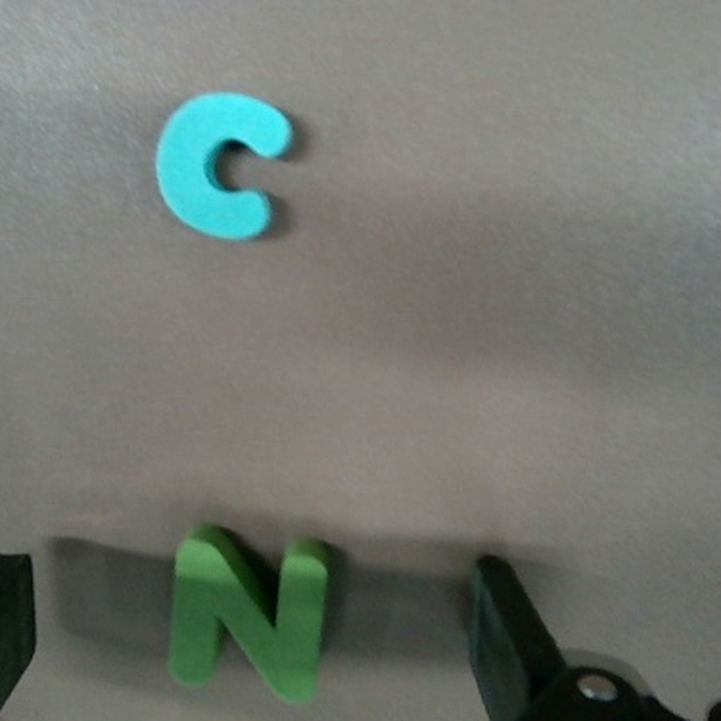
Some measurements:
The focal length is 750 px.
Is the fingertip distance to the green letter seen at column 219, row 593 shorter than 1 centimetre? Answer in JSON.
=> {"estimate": false}
